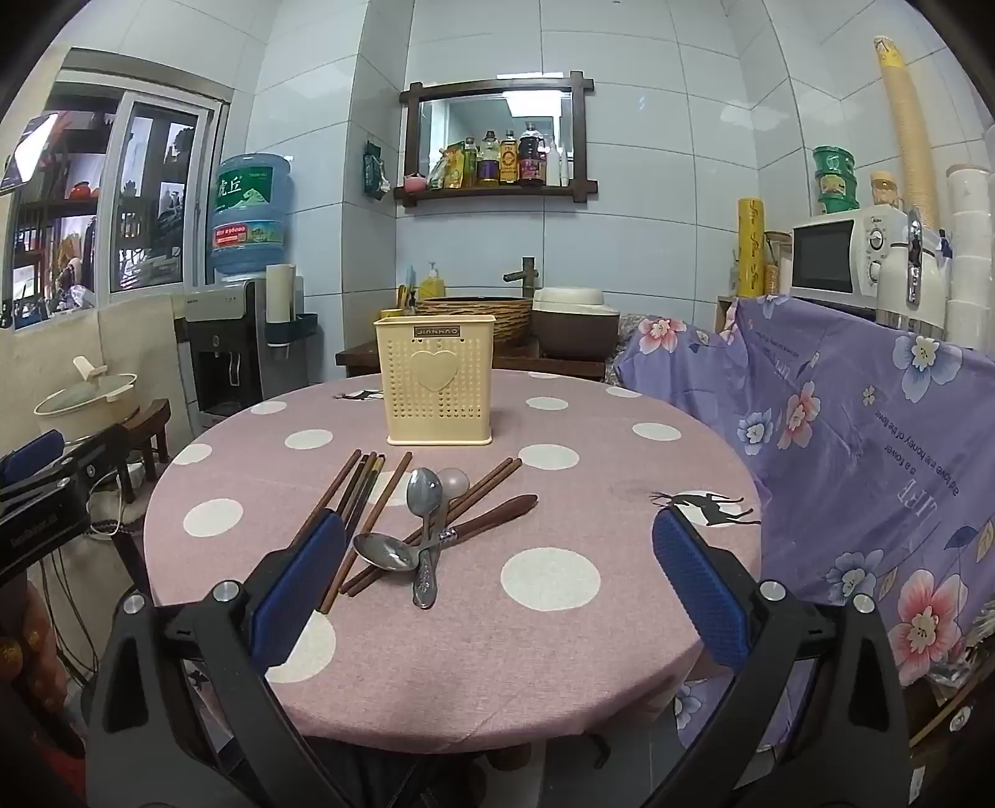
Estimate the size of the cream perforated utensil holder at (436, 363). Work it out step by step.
Real span ≈ 15.9 cm
Edges: (435, 316), (435, 444)
Span in the image = 444 − 316 = 128 px
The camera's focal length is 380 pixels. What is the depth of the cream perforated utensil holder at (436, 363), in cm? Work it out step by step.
Depth = focal length × real span ÷ span in the image = 380 × 15.9 ÷ 128 = 47.2 cm
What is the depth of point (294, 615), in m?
0.069
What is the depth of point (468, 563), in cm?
27.0
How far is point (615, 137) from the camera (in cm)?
116.3
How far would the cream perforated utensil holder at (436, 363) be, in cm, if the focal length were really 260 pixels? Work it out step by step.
Depth = focal length × real span ÷ span in the image = 260 × 15.9 ÷ 128 = 32.3 cm
